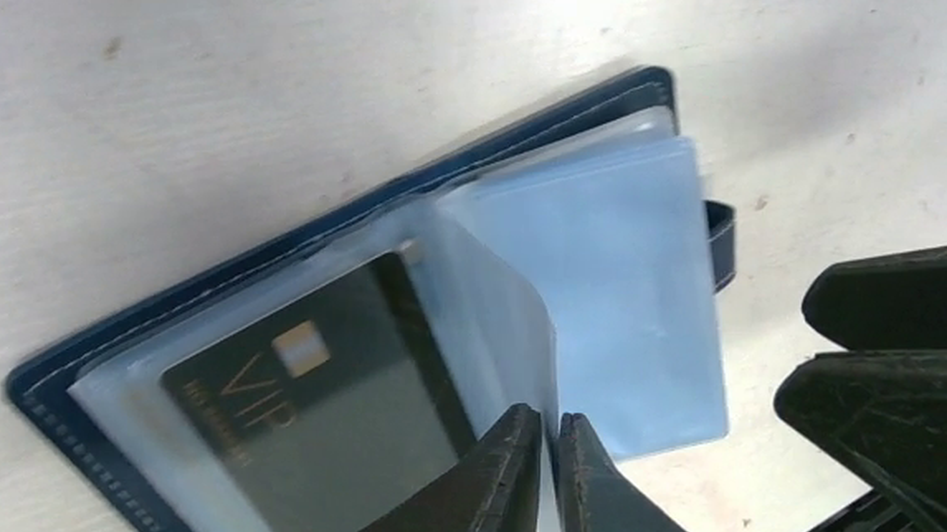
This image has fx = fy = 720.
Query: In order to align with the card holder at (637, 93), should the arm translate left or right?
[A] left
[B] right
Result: [B] right
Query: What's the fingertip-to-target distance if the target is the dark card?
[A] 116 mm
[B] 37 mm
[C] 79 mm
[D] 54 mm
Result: [D] 54 mm
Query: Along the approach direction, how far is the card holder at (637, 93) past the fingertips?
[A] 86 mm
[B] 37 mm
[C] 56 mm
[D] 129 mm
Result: [A] 86 mm
